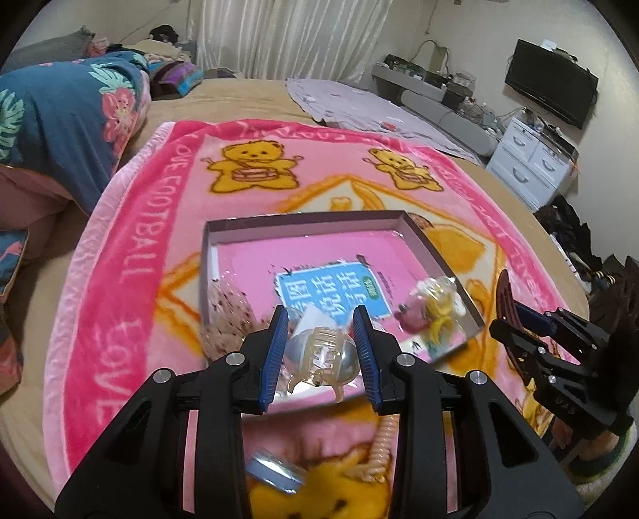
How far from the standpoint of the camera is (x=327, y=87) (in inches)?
49.68

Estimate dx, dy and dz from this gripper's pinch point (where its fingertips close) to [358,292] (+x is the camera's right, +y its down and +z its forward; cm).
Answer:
(4.8, 1.1, 16.3)

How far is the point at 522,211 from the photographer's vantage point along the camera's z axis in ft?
2.203

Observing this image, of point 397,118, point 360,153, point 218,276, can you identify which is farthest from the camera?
point 397,118

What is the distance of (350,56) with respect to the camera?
207.9cm

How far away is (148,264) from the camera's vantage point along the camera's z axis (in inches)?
10.33

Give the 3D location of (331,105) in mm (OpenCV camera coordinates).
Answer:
(53, -624, 897)

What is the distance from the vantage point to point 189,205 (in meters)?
0.345

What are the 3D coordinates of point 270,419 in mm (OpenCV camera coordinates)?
(-43, 146, 179)

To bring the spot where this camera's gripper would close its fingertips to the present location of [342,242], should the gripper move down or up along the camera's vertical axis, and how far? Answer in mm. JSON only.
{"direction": "up", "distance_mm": 52}

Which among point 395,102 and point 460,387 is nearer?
point 460,387

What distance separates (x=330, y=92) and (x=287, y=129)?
0.848 metres

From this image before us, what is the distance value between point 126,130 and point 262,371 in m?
0.483

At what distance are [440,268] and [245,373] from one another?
0.319m

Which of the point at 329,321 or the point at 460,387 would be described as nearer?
the point at 460,387

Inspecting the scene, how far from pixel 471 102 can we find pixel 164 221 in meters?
2.450

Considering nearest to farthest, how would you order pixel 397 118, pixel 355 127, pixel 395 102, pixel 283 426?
pixel 283 426
pixel 355 127
pixel 397 118
pixel 395 102

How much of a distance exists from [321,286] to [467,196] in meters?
0.546

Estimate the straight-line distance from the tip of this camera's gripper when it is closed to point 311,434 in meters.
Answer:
0.133

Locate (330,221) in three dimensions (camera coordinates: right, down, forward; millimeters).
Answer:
(17, -47, 349)

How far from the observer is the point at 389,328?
0.267 m

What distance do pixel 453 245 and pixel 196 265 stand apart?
425 millimetres

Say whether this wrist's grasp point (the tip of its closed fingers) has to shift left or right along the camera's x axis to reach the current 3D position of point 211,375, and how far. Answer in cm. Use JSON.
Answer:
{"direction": "left", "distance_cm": 3.5}

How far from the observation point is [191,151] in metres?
0.455

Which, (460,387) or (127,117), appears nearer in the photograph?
(460,387)

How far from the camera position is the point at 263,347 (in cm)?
8.7

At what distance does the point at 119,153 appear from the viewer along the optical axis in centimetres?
30.6
